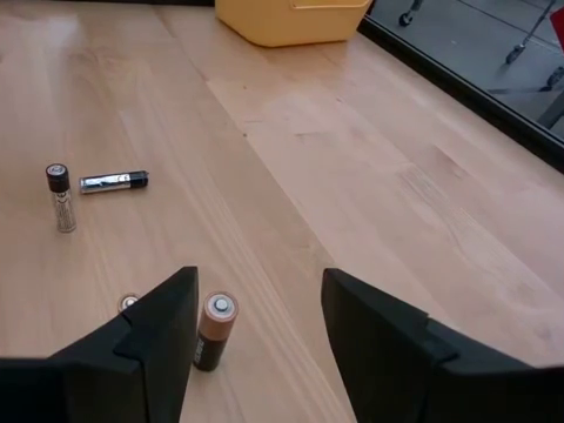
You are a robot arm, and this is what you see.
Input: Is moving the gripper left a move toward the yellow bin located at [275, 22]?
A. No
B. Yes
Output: A. No
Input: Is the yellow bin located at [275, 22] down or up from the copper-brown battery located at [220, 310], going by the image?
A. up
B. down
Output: A. up
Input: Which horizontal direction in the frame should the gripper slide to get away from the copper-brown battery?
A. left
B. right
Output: B. right
